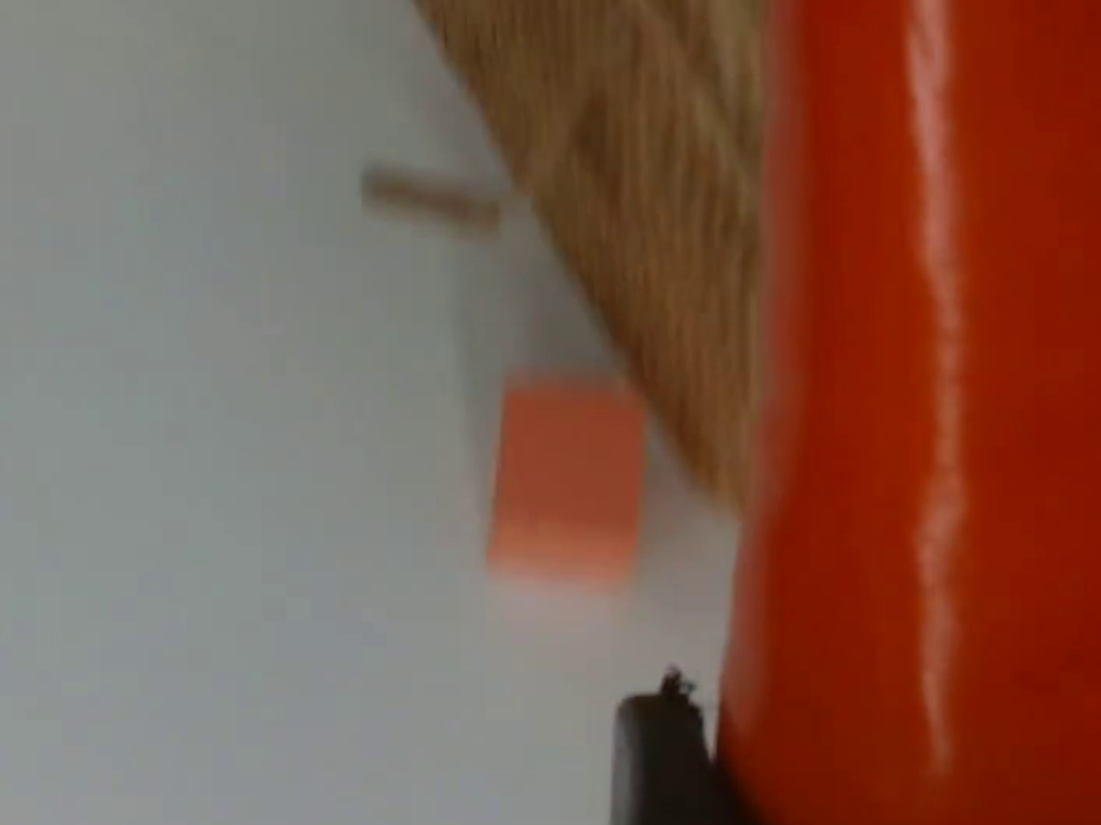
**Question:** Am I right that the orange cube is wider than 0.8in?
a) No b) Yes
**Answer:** b)

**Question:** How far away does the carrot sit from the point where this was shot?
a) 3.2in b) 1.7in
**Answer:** a)

